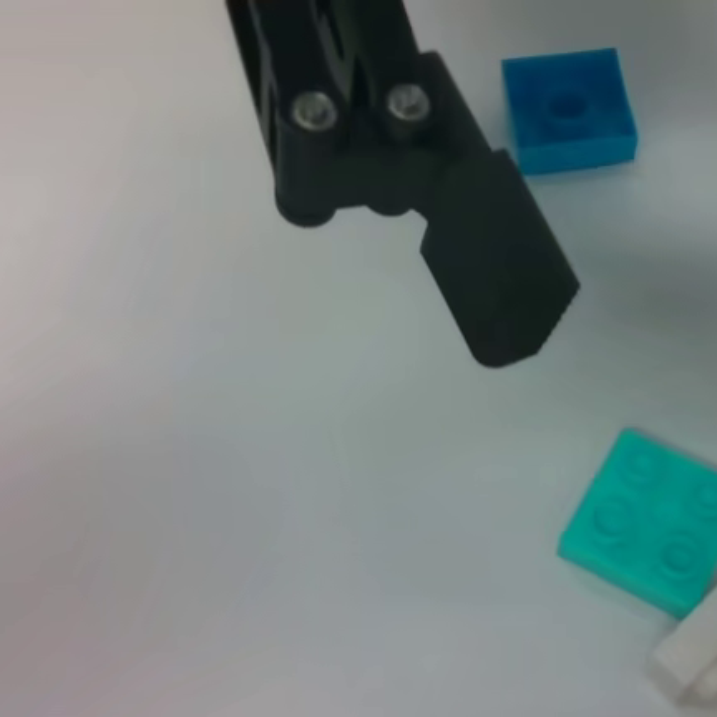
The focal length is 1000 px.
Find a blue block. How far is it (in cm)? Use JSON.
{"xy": [570, 112], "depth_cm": 26.0}
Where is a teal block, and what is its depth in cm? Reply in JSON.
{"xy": [659, 513], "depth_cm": 21.5}
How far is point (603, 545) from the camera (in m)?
0.21
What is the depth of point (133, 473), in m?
0.23
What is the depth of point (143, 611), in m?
0.21
